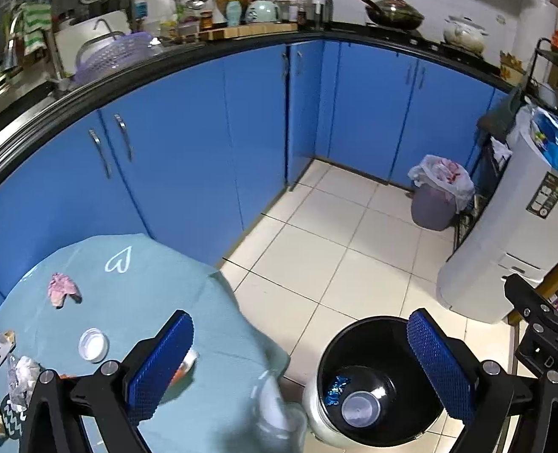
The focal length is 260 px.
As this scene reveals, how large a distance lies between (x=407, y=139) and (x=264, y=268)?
0.933 m

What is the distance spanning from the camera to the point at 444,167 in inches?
40.00

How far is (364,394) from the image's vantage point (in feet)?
1.604

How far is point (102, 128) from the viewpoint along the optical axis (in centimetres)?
40.4

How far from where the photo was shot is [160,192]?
62.2cm

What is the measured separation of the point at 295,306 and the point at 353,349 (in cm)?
43.2

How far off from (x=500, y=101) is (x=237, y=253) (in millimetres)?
1349

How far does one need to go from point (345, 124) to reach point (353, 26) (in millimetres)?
742

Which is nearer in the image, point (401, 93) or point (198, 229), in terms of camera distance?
point (198, 229)

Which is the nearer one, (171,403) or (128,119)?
(171,403)

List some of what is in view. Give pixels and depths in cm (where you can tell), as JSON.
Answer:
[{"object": "blue wrapper", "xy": [337, 388], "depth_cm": 50.8}, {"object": "table", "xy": [165, 292], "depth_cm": 28.3}, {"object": "tiled floor", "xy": [343, 263], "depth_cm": 104.0}, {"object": "white lid", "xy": [94, 344], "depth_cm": 22.1}, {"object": "bin", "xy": [375, 379], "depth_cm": 50.9}, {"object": "pink scrap", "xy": [63, 290]}]

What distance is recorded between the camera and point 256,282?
0.986 metres

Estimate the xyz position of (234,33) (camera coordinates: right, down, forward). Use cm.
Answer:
(-14.1, -56.6, 61.1)

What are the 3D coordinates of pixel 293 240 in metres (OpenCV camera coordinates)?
(0.061, 0.058, 1.132)

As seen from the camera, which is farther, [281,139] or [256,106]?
[281,139]

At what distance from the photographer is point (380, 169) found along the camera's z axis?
136.1cm

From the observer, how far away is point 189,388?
0.672ft

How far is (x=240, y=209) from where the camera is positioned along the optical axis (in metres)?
1.020
